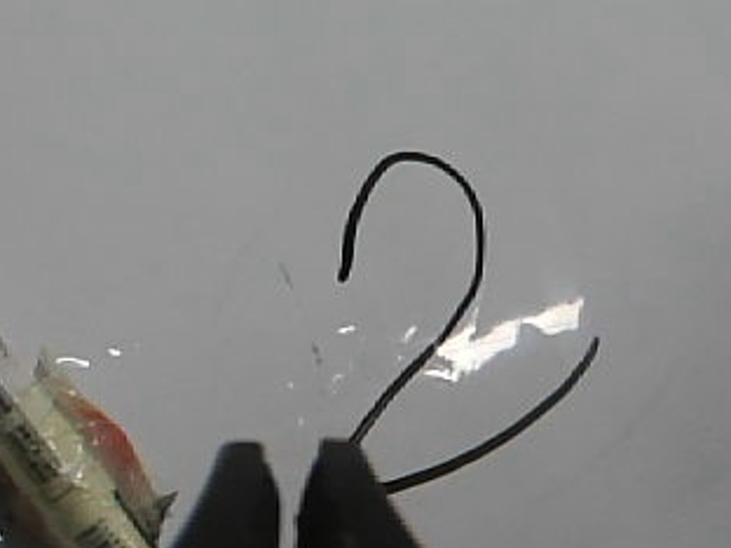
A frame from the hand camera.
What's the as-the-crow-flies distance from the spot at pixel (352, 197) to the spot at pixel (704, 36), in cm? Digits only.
16.7
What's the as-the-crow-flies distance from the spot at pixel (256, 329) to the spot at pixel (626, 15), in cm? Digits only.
18.0
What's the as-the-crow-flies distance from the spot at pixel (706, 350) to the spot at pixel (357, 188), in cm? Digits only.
13.7
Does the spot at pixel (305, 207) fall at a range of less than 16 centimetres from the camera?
No.
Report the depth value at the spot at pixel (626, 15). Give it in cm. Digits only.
38.3
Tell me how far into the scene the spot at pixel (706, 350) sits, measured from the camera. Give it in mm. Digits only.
376
